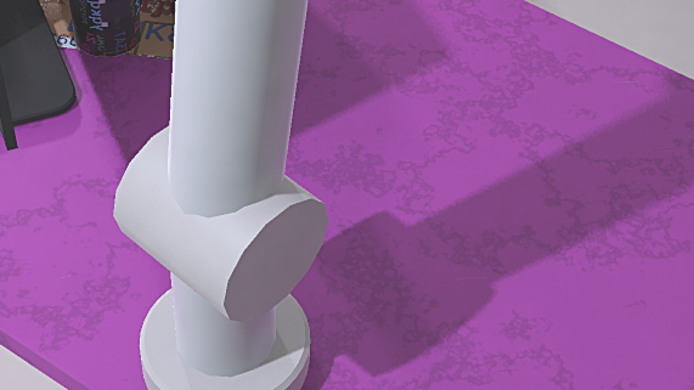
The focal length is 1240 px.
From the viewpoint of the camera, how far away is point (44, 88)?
3.899ft

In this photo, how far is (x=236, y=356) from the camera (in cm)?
94.1

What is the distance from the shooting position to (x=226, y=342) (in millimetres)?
923

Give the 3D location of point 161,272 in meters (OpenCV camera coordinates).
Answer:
(-0.158, 0.066, 1.065)

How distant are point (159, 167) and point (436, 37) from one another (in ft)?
1.682

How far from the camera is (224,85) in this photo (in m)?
0.745

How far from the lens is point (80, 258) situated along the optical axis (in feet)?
3.512

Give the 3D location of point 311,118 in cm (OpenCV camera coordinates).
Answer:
(-3.4, -7.4, 119.6)

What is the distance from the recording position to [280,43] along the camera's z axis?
28.82 inches

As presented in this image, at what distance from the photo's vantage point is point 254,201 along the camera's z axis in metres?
0.819

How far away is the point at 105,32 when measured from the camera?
1205mm

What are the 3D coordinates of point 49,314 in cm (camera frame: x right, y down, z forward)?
(-24.4, 9.8, 103.1)

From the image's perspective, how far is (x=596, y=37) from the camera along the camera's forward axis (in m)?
1.299

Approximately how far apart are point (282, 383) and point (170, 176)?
0.703ft
